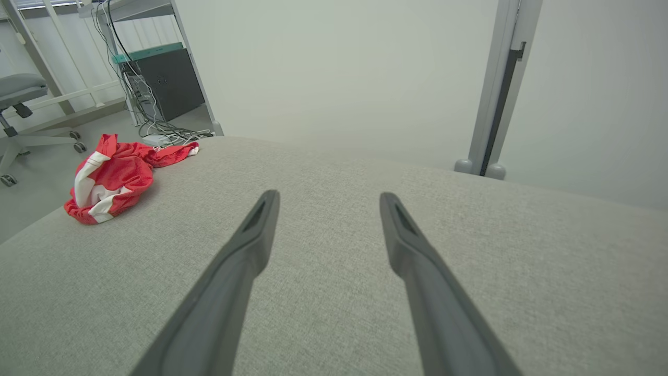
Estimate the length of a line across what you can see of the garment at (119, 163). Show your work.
Actual size ≈ 9.3 cm
Edges: (100, 139), (143, 192)
Size in the image = √((143 - 100)² + (192 - 139)²) = 68 px
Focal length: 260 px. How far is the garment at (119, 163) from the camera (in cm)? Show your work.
Distance from the camera = focal length · actual size / size in the image = 260 · 9.3 / 68 = 35.6 cm
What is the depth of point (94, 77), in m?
2.231
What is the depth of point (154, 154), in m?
0.471
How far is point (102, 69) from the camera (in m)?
2.282
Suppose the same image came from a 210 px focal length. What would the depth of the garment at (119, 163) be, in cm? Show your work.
Distance from the camera = focal length · actual size / size in the image = 210 · 9.3 / 68 = 28.7 cm
